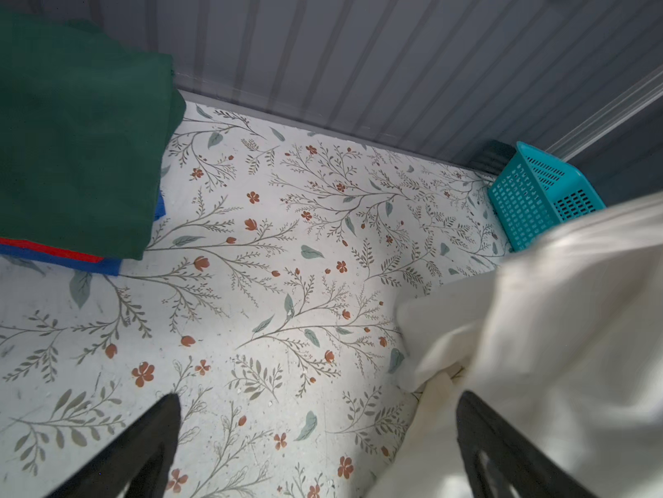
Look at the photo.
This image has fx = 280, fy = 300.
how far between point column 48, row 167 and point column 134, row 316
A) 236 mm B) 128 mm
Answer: B) 128 mm
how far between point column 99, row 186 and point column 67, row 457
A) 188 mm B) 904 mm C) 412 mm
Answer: A) 188 mm
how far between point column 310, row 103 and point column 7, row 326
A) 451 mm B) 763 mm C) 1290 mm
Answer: A) 451 mm
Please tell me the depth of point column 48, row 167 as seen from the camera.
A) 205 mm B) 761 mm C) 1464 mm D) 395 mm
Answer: A) 205 mm
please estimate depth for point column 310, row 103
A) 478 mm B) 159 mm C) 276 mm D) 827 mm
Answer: A) 478 mm
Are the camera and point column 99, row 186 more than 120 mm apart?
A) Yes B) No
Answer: A) Yes
